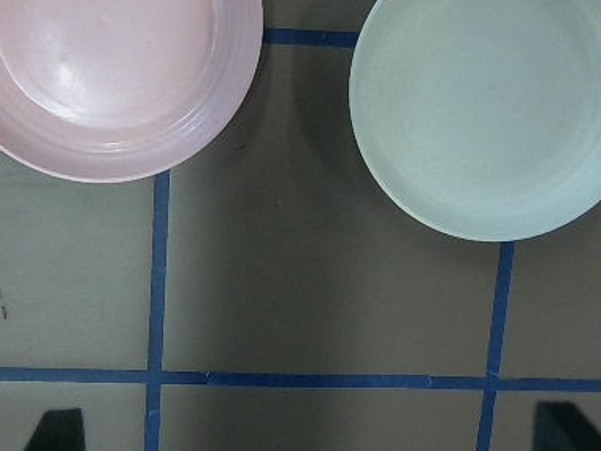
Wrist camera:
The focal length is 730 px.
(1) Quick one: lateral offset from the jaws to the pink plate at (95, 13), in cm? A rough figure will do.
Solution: 11 cm left
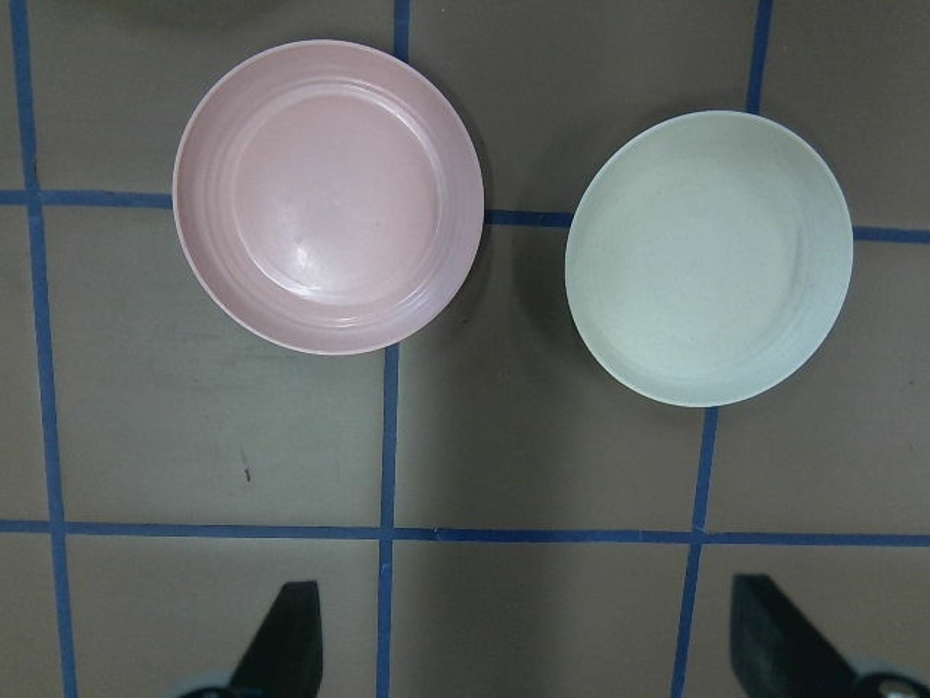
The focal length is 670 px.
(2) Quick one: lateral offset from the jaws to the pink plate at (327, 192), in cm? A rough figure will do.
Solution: 11 cm left
